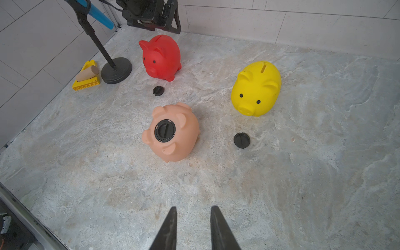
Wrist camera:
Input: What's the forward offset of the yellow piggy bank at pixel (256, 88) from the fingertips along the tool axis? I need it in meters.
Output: approx. 0.228 meters
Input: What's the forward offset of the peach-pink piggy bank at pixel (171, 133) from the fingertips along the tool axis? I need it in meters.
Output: approx. 0.178 meters
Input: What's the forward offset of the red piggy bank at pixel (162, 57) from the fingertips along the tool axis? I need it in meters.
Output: approx. 0.370 meters
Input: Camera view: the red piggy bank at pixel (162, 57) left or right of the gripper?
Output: left
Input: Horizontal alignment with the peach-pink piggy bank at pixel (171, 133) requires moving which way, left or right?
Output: left
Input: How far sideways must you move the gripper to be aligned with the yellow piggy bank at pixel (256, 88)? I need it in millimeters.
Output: 124 millimeters right
